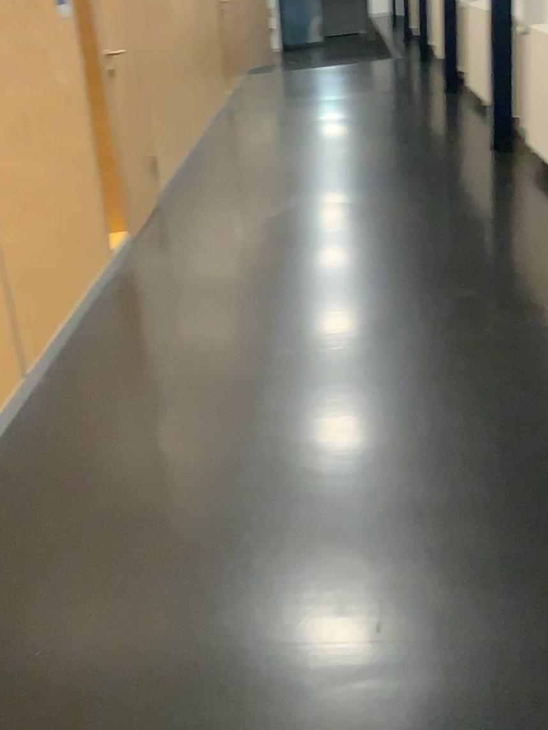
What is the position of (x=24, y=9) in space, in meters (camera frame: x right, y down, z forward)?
(-1.02, -1.46, 4.11)

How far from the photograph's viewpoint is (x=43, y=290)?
4.18m

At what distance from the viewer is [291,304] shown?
14.6 ft

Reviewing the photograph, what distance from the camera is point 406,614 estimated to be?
7.61 ft

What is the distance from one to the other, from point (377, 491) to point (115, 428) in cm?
101

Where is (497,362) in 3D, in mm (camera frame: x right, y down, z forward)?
(790, -10, 3635)

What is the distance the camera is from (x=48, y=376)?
395 centimetres

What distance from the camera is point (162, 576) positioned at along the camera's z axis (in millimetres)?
2545

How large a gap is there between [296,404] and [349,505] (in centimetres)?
71

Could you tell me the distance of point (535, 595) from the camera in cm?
234

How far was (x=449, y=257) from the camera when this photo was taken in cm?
486

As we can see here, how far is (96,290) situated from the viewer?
4.93 m

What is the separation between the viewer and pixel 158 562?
8.57ft

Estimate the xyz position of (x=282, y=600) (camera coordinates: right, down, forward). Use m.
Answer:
(0.02, 0.56, 2.41)
